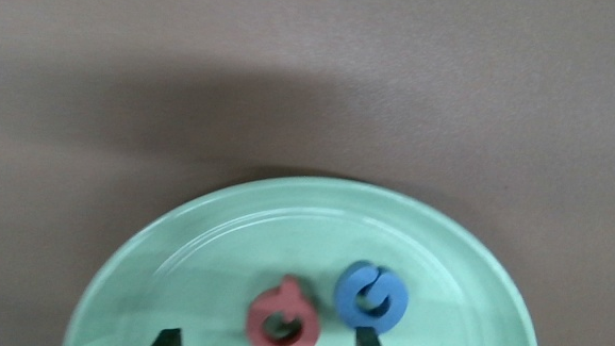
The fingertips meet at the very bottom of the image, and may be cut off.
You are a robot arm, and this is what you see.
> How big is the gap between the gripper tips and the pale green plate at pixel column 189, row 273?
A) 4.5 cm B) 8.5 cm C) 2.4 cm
A
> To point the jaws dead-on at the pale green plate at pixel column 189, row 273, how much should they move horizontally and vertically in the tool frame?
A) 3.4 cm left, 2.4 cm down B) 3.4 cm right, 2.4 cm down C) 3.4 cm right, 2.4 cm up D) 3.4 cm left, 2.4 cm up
D
